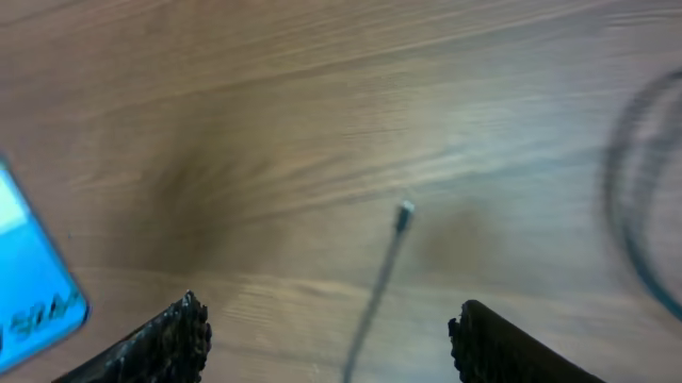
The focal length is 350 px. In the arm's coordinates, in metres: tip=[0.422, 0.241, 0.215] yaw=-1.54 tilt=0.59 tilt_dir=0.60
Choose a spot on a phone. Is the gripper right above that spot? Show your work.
Phone: pixel (44, 303)
Spot straight below the gripper: (423, 244)
Error right in the picture: about -0.131 m
Error up in the picture: about -0.011 m
Picture right, in the arm's axes = (cos(yaw), sin(yaw)) = (cos(-1.54), sin(-1.54)) = (0.031, -1.000)
Picture up, in the arm's axes = (-sin(yaw), cos(yaw)) = (1.000, 0.031)
Move = error right * picture right + error up * picture up = -0.131 * (0.031, -1.000) + (-0.011) * (1.000, 0.031) = (-0.015, 0.131) m
Goal = tip + move = (0.422, 0.241) + (-0.015, 0.131) = (0.407, 0.372) m
Distance to move = sqrt((-0.015)^2 + 0.131^2) = 0.132 m
Lined up (within 0.02 m)? 0.132 >= 0.02, so no
